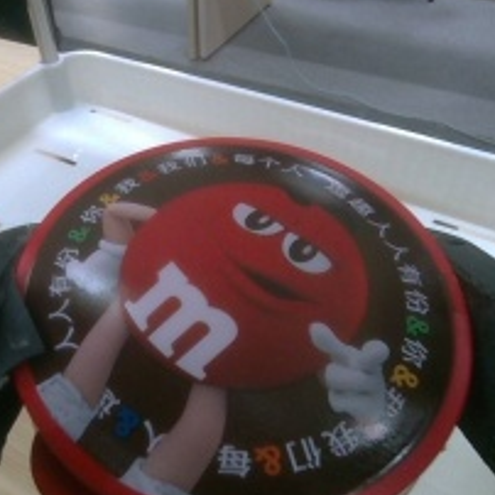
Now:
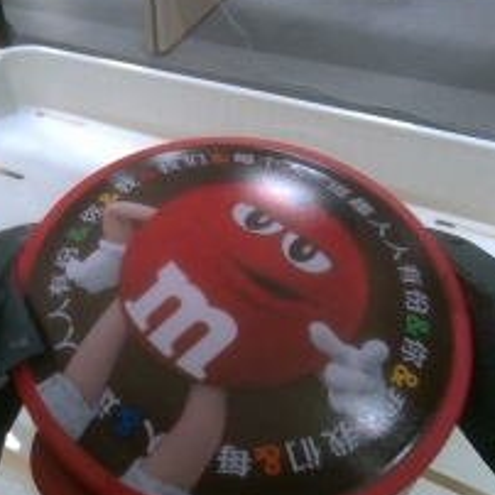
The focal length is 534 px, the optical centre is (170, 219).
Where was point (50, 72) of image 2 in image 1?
[102, 74]
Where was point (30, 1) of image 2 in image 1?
[77, 5]
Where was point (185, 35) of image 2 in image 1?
[226, 42]
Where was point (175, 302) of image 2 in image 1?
moved
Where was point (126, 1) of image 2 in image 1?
[170, 7]
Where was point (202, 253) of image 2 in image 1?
moved
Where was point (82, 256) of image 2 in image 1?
moved
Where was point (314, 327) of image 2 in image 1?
moved
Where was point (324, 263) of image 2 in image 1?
moved
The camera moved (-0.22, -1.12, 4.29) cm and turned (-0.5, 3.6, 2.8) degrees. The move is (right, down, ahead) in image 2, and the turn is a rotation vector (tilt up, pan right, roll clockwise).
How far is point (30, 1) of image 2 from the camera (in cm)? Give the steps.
Match in image 1: (77, 5)
Lens distortion: small
Corrected for the turn = (77, 5) rotated by (0.5, -3.6, -2.8) degrees = (31, 2)
Shift in x = 31 - 30 = 1 px, too small to triangulate
Estimated depth: about 226.4 cm
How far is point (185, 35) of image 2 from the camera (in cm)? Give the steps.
Match in image 1: (226, 42)
Lens distortion: small
Corrected for the turn = (226, 42) rotated by (0.5, -3.6, -2.8) degrees = (184, 36)
Shift in x = 184 - 185 = -1 px, too small to triangulate
Estimated depth: about 196.6 cm
